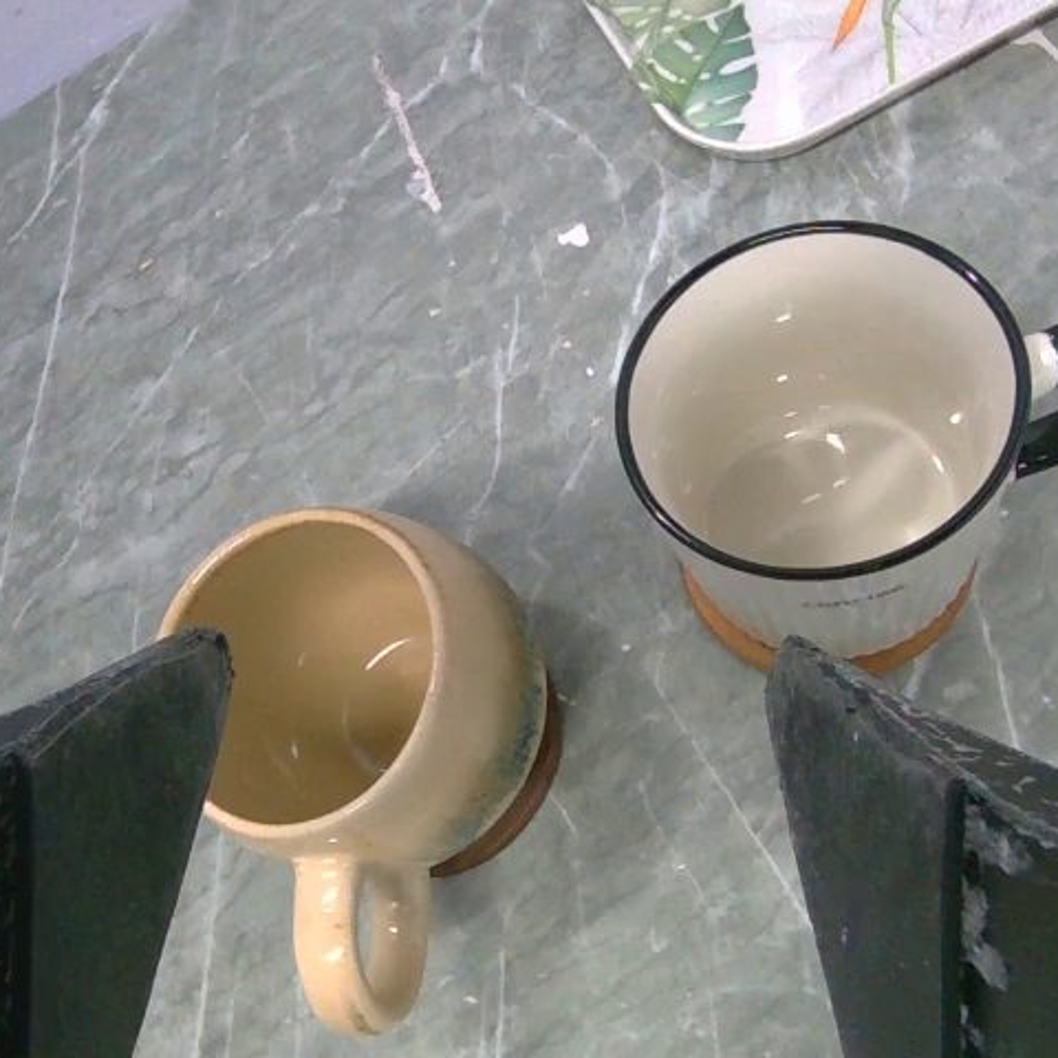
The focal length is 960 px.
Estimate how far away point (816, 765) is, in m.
0.123
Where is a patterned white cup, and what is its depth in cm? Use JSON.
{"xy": [834, 375], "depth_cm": 25.6}
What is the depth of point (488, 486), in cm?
35.0
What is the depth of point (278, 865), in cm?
32.6
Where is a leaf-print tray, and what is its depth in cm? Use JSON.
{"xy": [757, 71], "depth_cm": 36.8}
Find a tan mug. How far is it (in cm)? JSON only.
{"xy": [386, 699], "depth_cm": 32.4}
